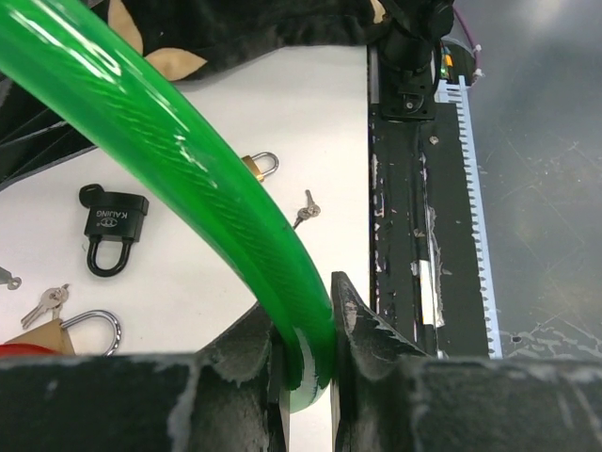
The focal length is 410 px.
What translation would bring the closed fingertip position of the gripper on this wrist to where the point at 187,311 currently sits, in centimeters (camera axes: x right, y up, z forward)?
(-11.9, -6.7, 26.8)

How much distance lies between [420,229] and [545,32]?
1.271ft

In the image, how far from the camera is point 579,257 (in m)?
0.442

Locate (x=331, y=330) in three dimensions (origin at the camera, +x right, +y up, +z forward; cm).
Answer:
(0.7, -2.4, 9.3)

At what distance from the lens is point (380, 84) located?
527 mm

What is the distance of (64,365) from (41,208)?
0.501m

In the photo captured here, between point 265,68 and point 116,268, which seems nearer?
point 116,268

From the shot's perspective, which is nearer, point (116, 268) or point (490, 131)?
point (116, 268)

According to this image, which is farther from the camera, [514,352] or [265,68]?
[265,68]

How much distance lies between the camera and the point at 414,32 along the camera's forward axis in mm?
455

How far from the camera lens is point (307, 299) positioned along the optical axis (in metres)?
0.081

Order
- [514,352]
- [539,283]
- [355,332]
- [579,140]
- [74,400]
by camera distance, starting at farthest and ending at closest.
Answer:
1. [579,140]
2. [539,283]
3. [514,352]
4. [355,332]
5. [74,400]

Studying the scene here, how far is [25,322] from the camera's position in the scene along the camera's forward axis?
1.339ft

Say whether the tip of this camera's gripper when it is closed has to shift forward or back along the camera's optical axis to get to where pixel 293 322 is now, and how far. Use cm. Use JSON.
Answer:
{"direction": "back", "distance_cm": 6.5}

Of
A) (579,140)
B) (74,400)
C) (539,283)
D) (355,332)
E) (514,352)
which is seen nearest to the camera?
(74,400)

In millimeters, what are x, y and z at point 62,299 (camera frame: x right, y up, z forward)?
(-241, -75, 418)

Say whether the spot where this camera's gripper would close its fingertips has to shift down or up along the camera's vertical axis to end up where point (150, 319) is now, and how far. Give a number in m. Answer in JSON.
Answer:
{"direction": "down", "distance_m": 0.075}

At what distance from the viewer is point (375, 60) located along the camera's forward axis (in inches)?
21.60

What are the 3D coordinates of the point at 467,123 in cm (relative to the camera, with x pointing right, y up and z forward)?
(21.4, 13.1, 51.2)

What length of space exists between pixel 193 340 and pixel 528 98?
1.691 feet

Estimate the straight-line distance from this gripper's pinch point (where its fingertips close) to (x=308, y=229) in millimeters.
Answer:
305

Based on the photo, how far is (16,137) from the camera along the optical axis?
19.8 cm

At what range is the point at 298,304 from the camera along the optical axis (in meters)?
0.080

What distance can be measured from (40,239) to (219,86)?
0.275 m

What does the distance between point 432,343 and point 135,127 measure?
407 mm

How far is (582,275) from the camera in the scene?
0.433m

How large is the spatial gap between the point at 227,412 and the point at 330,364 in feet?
0.179
